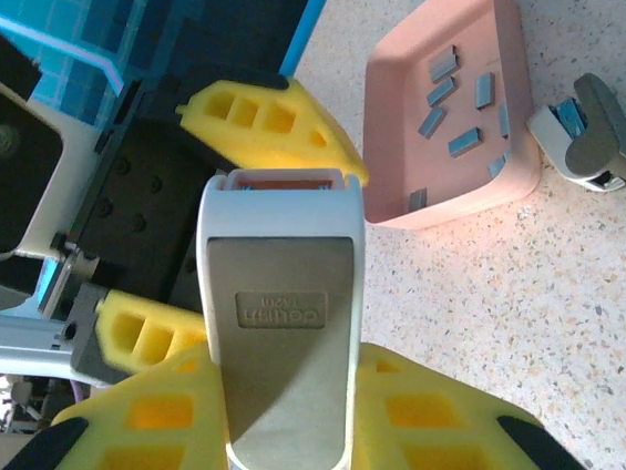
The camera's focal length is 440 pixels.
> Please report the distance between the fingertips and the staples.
28.0 cm.
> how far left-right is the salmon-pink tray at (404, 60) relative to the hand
11.0 cm to the right.
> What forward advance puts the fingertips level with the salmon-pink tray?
35.8 cm.
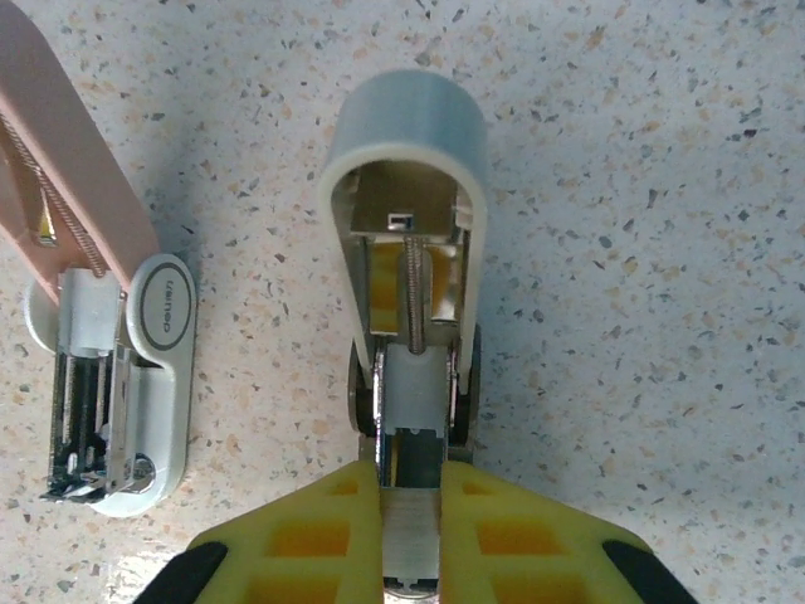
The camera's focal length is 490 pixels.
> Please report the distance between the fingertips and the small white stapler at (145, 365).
7.4 cm.
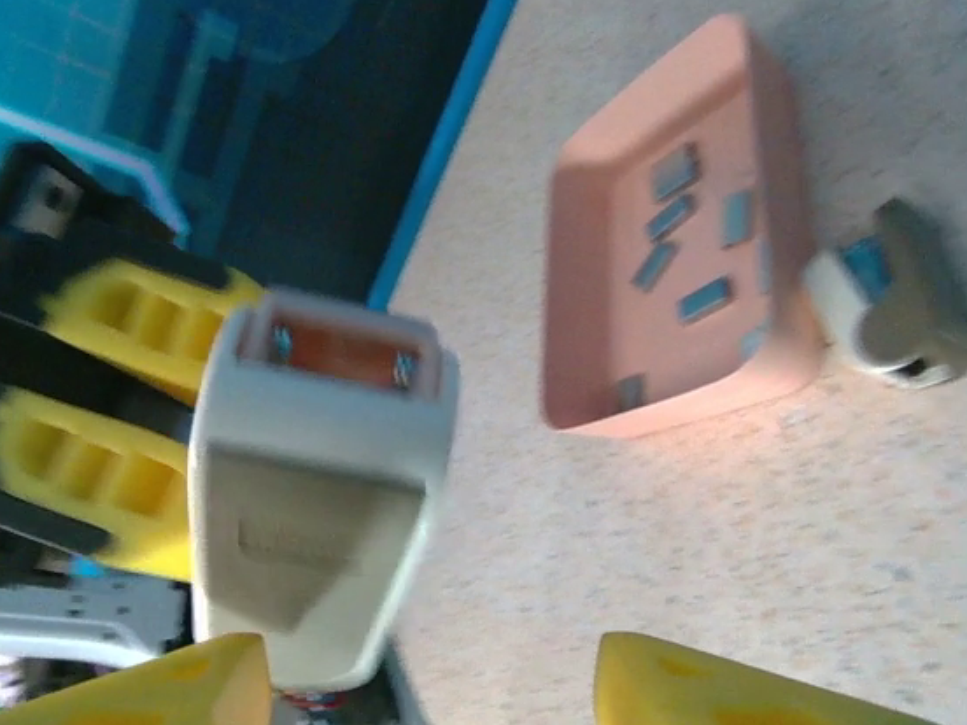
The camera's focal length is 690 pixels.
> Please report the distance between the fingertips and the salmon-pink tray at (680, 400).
22.1 cm.
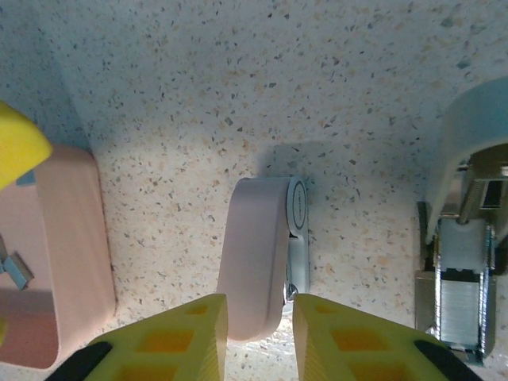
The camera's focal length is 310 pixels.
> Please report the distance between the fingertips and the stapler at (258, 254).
2.9 cm.
